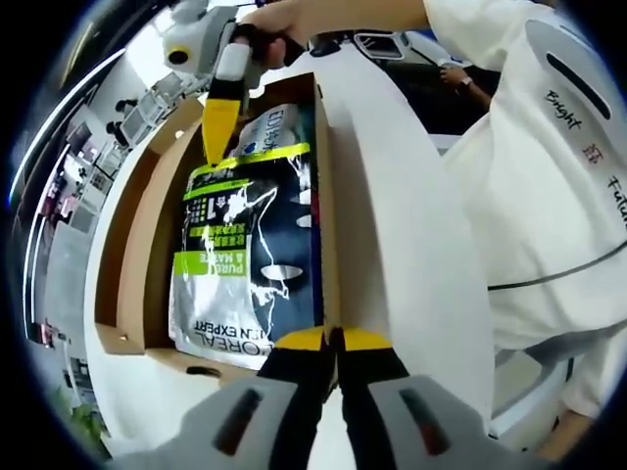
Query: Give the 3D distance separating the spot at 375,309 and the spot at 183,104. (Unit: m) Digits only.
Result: 0.351
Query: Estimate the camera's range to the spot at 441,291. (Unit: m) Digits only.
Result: 0.163
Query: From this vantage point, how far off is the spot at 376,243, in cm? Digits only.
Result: 19.4
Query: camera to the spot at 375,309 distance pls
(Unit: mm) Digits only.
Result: 171
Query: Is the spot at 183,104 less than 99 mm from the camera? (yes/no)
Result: no
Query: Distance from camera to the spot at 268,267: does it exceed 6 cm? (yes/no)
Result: yes
